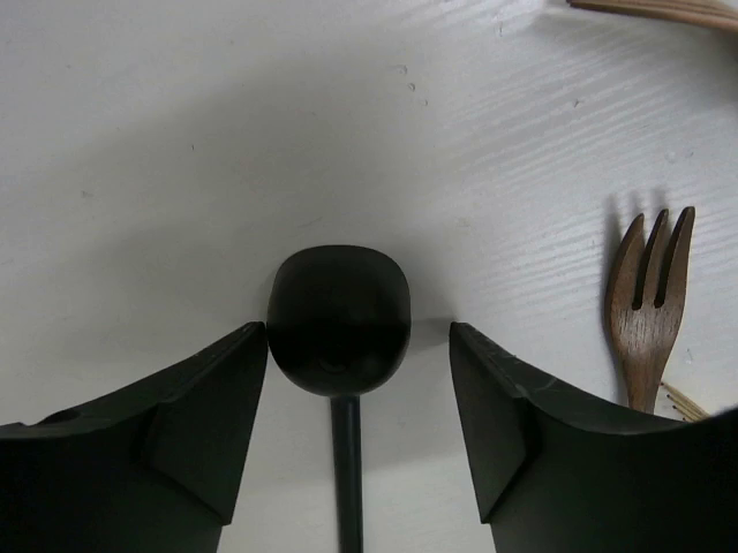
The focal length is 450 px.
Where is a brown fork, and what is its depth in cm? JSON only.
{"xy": [647, 287], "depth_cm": 14.0}
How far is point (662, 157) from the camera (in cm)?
12.6
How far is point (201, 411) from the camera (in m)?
0.096
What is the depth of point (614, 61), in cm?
11.6
